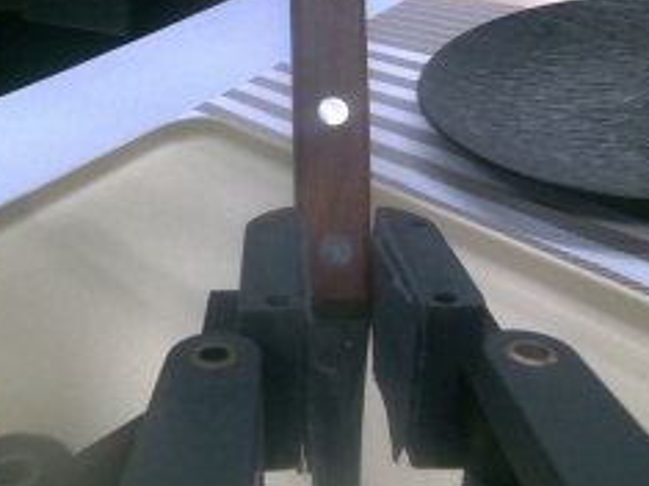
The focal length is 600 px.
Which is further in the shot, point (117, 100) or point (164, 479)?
point (117, 100)

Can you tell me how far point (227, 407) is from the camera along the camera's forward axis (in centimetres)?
6.1

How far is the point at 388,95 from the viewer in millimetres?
354

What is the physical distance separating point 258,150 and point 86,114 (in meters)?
0.165

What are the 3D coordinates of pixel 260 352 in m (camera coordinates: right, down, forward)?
(-0.008, 0.014, 0.075)

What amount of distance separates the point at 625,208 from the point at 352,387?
0.201 meters

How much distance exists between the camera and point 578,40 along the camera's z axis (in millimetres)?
347

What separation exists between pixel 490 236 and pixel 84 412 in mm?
157

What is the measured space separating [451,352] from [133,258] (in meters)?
0.215

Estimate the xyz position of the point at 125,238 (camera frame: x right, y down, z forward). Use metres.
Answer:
(-0.094, -0.002, 0.276)

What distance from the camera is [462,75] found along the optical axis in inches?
12.72

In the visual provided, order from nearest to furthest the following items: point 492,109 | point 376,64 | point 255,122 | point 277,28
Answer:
point 492,109 → point 255,122 → point 376,64 → point 277,28

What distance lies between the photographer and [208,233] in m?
0.270

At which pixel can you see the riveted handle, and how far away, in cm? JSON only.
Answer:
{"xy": [330, 59], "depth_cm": 9.2}

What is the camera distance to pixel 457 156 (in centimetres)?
29.2

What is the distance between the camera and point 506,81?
1.063 ft

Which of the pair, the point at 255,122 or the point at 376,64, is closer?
the point at 255,122

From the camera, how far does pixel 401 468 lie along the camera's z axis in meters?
0.170
